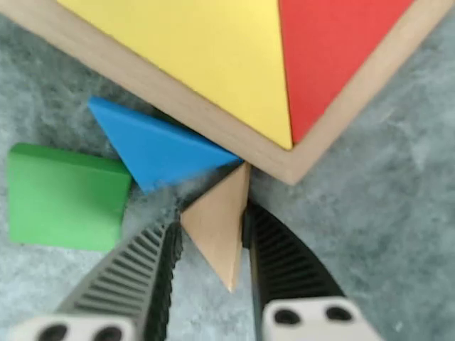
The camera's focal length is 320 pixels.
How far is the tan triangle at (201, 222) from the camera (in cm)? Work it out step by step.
True size ≈ 2.2 cm
Endpoints: (180, 220), (241, 227)
Apparent size = √((241 − 180)² + (227 − 220)²) = 61 px
Depth = focal length × true size ÷ apparent size = 320 × 2.2 ÷ 61 = 11.5 cm
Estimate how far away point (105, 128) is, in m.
0.09
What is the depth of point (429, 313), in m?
0.15
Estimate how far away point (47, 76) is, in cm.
9.7
